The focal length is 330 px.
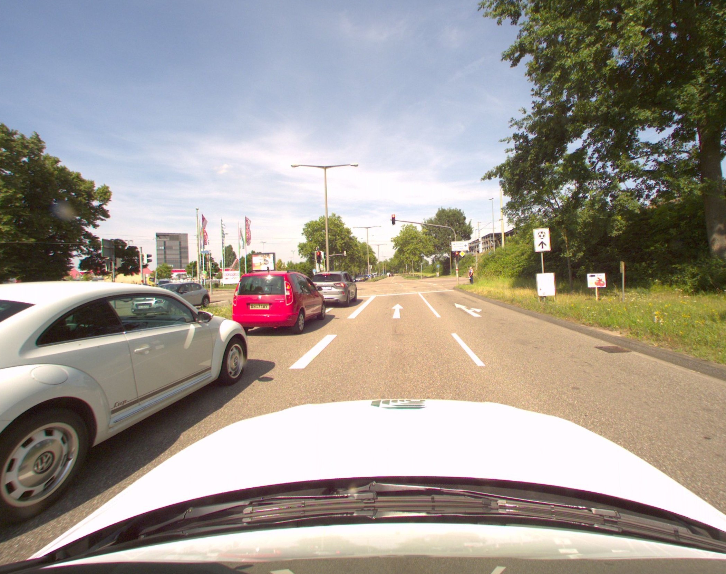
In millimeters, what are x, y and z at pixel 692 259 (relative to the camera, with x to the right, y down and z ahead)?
(15237, -1237, 14036)

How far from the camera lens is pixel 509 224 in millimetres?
16185

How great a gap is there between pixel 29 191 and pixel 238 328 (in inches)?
2288

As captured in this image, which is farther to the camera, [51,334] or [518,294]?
[518,294]

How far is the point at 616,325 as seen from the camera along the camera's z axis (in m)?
6.96

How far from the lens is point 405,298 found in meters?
18.8

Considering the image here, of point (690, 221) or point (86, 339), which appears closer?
point (86, 339)

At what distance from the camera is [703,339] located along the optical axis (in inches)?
201

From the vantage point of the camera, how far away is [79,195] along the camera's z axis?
4935cm

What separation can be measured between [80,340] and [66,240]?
57.2 m

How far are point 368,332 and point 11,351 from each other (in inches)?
267

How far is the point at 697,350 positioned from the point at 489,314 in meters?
6.49

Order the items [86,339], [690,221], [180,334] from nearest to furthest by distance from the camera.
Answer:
[86,339], [180,334], [690,221]

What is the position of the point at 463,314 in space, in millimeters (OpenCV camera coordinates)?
(3612, 964, 11681)

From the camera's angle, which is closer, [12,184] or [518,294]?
[518,294]

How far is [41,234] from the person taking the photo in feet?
146

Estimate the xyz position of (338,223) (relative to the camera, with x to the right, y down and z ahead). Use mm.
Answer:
(-4549, -12409, 66285)

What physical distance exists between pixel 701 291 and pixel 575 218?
17.1 ft

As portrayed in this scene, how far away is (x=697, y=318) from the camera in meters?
6.13

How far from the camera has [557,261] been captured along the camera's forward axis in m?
21.5

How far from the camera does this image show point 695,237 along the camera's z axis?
1442 centimetres

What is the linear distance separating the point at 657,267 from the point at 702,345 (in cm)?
1348

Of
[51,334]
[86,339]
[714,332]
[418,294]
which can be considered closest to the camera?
[51,334]
